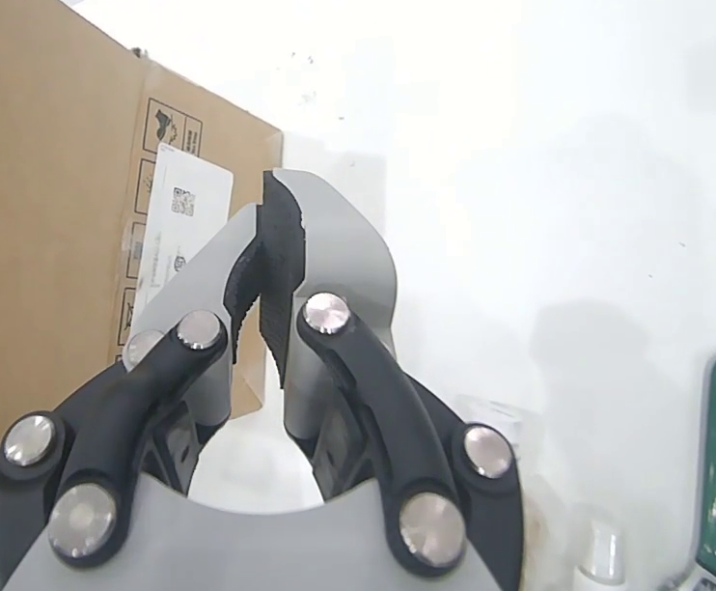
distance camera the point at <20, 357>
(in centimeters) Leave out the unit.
19.3
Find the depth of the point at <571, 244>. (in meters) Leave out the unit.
0.297
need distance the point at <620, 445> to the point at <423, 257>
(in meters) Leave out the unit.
0.152
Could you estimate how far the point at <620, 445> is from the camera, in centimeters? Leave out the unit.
29.0
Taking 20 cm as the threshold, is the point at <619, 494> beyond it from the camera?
yep
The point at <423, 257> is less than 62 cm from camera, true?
yep
